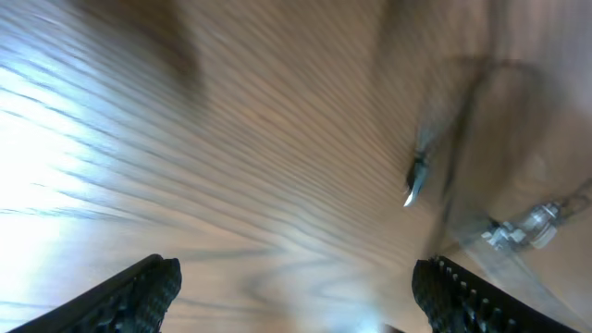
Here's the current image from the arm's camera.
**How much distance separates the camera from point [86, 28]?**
roughly 9.4 cm

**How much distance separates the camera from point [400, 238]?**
roughly 33.6 cm

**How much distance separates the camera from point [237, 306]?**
roughly 26.1 cm

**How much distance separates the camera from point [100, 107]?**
roughly 11.1 cm

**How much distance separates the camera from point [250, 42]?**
roughly 12.1 cm

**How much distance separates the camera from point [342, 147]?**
roughly 18.9 cm

